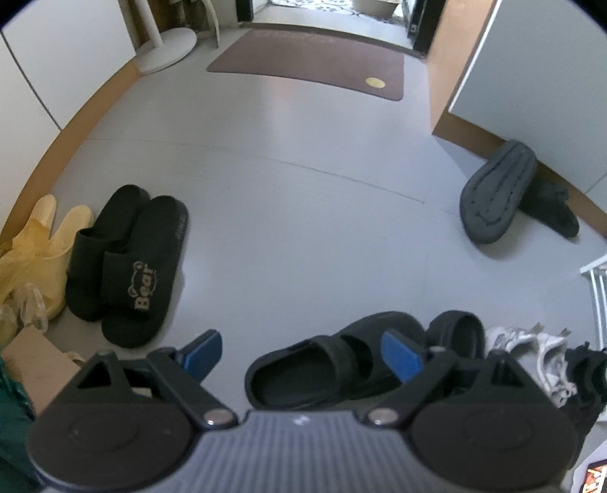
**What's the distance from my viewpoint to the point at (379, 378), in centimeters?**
About 32.2 centimeters from the camera.

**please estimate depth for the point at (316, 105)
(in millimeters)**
It's roughly 593 millimeters from the lens.

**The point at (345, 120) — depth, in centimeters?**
57.7 centimeters or so.

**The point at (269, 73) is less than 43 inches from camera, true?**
yes

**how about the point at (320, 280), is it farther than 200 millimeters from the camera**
yes

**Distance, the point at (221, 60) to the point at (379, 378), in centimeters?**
They're about 92.8 centimeters apart.

